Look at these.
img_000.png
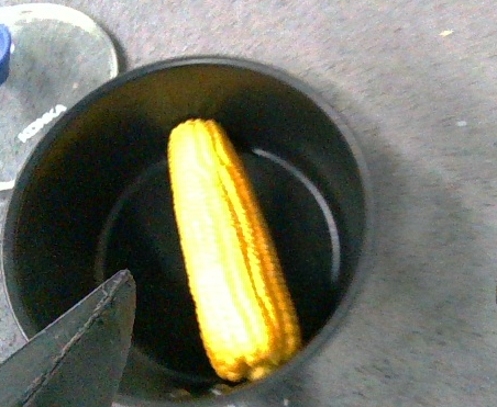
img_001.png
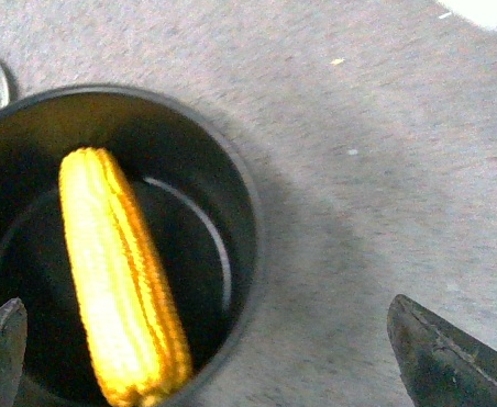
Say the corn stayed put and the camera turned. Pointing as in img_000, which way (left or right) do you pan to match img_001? right
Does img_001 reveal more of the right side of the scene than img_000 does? yes
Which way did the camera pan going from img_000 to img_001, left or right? right
